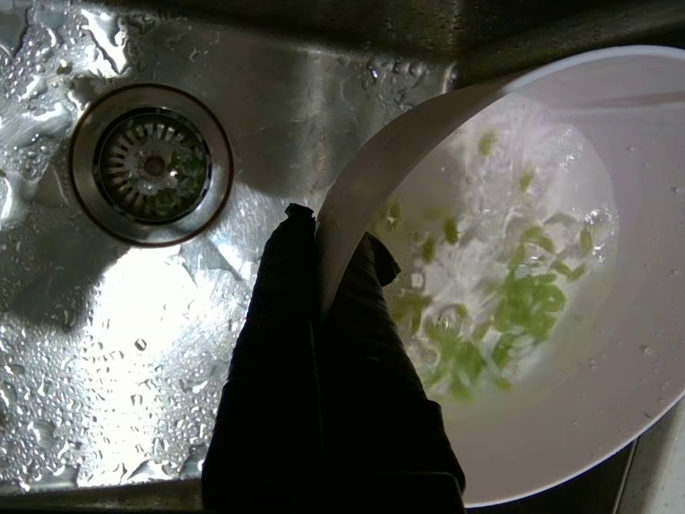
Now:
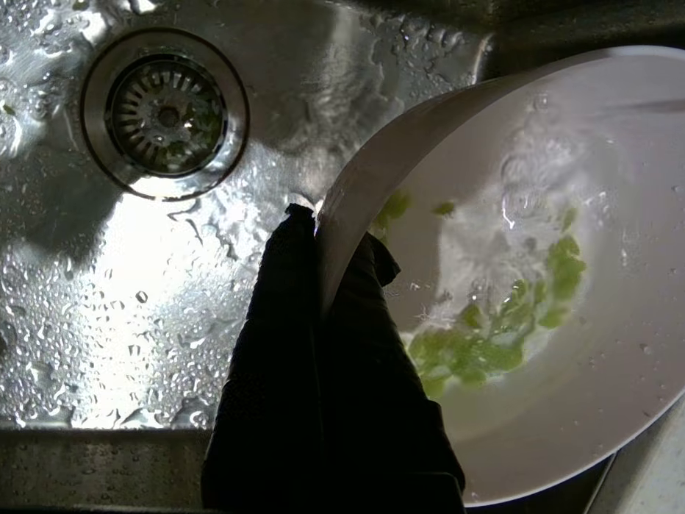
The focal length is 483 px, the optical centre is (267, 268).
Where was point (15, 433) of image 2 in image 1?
[19, 498]
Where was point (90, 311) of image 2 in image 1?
[89, 363]
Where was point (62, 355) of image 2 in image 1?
[63, 411]
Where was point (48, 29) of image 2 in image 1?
[35, 93]
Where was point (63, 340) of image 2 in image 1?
[64, 396]
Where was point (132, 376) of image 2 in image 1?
[136, 427]
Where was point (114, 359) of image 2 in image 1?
[117, 411]
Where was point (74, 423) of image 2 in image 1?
[80, 481]
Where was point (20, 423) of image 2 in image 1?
[24, 486]
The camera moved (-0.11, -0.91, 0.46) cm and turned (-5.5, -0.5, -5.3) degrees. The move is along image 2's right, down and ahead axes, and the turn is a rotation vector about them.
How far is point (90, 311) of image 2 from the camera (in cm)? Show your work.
Same point in image 1: (89, 363)
Lens distortion: small
With the camera's turn undone = (89, 363) rotated by (5.5, 0.5, 5.3) degrees = (90, 299)
Disparity in y = 299 − 311 = -12 px
Pixels from centre = 299 − 268 = 31 px
Depth = (focal length × move down − pixels from centre × move ahead) ÷ disparity = (483 × (-0.91) − 31 × 0.46) ÷ (-12) = (-439.53 − 14.26) ÷ (-12) = -453.79 ÷ (-12) = 37.8 cm
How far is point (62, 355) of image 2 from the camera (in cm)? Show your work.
Same point in image 1: (63, 411)
Lens distortion: small
With the camera's turn undone = (63, 411) rotated by (5.5, 0.5, 5.3) degrees = (62, 343)
Disparity in y = 343 − 355 = -12 px
Pixels from centre = 343 − 268 = 75 px
Depth = (focal length × move down − pixels from centre × move ahead) ÷ disparity = (483 × (-0.91) − 75 × 0.46) ÷ (-12) = (-439.53 − 34.5) ÷ (-12) = -474.03 ÷ (-12) = 39.5 cm
